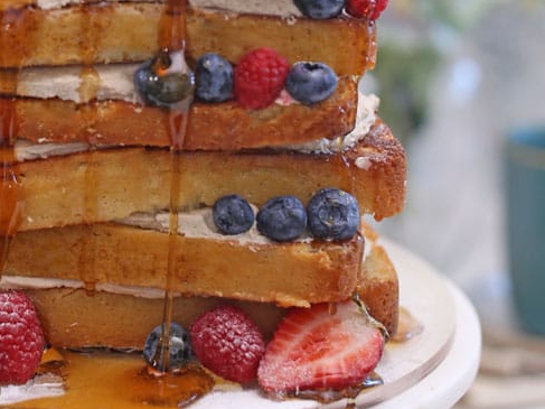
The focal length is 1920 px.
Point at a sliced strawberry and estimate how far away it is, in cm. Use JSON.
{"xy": [321, 350], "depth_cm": 52.1}
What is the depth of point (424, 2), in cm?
75.4
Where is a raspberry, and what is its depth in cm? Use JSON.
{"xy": [11, 336], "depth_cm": 51.7}
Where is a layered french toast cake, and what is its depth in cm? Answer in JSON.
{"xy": [95, 96], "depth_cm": 52.8}
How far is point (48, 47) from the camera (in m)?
0.526
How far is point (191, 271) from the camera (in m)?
0.538
